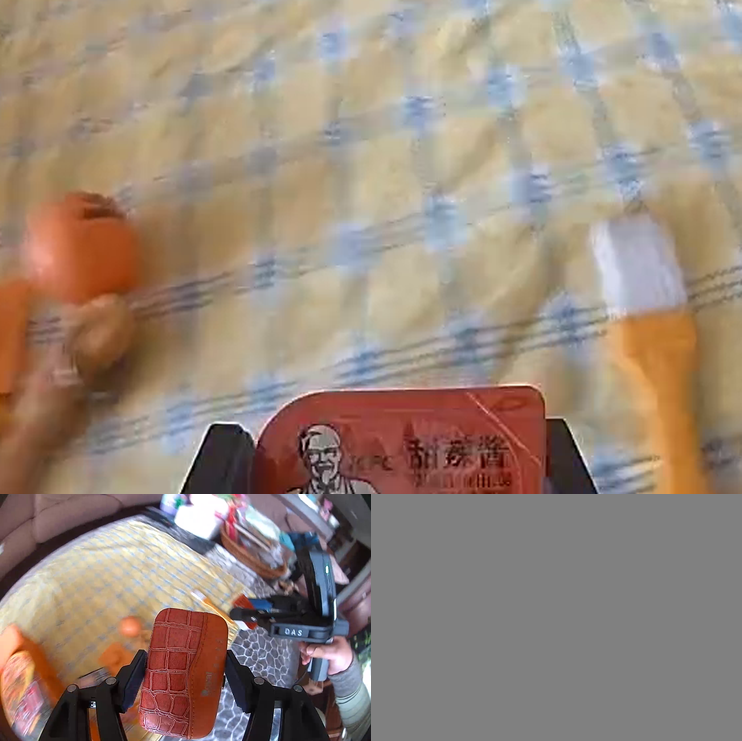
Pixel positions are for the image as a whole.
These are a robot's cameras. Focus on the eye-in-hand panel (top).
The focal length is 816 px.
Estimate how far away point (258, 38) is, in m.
0.321
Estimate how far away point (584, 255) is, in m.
0.232
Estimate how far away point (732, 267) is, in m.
0.216
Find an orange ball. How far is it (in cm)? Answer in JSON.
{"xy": [84, 245], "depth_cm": 25.2}
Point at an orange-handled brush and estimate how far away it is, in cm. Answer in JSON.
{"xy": [656, 362], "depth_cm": 20.6}
